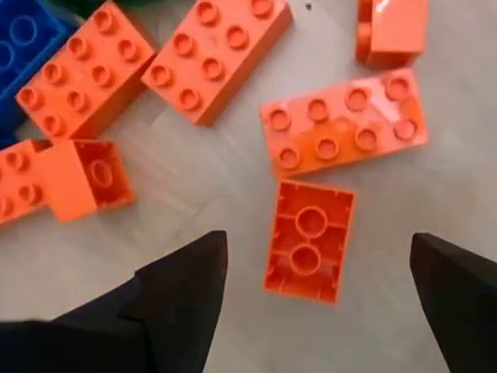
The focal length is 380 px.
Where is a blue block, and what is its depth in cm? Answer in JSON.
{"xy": [18, 33], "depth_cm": 16.2}
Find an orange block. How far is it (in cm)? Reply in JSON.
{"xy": [83, 89], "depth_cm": 16.1}
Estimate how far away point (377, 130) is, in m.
0.14
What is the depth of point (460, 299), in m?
0.08
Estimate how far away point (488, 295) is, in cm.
7.4
